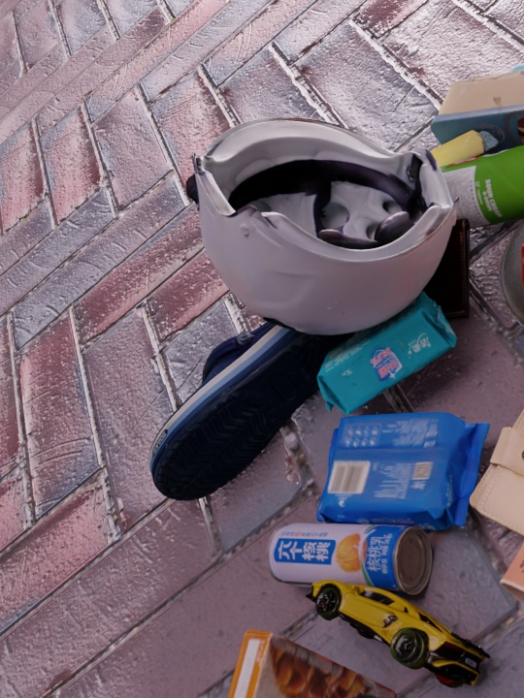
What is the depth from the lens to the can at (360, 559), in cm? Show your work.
Edges: (267, 546), (432, 563)
Real size across the line of sight: about 13.5 cm
Apparent size = sqrt((432 - 267)^2 + (563 - 546)^2) = 166 px
Focal length: about 890 px
Depth = focal length * real size / apparent size = 890 * 13.5 / 166 = 72.4 cm
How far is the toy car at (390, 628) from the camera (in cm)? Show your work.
Edges: (313, 583), (479, 680)
Real size across the line of sight: about 14.2 cm
Apparent size = sqrt((479 - 313)^2 + (680 - 583)^2) = 192 px
Depth = focal length * real size / apparent size = 890 * 14.2 / 192 = 65.8 cm
